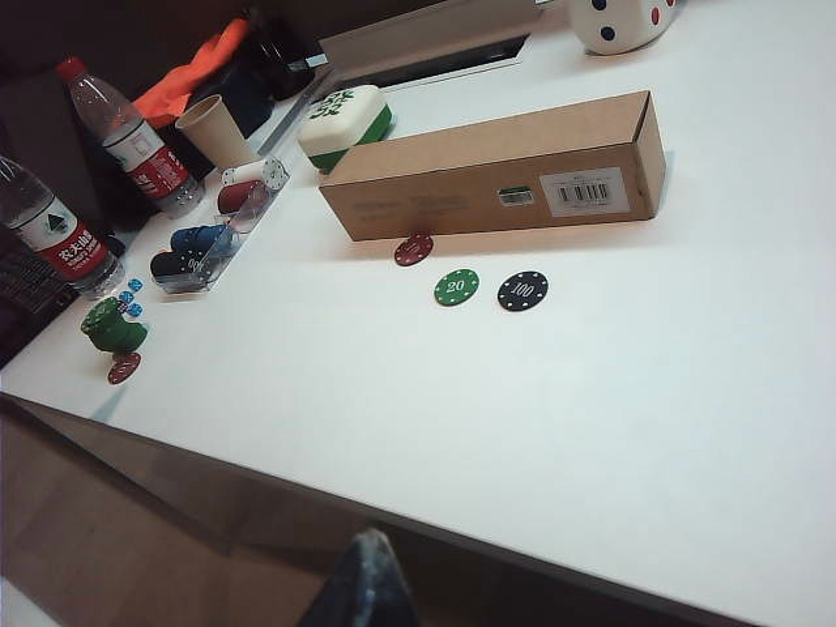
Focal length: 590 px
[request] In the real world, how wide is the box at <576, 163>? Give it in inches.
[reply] roughly 3.5 in
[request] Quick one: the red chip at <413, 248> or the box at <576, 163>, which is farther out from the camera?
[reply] The red chip, I'd say.
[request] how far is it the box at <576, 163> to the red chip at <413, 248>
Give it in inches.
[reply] The distance is about 6.8 in.
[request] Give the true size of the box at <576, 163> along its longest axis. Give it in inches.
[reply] It measures roughly 11.5 in.
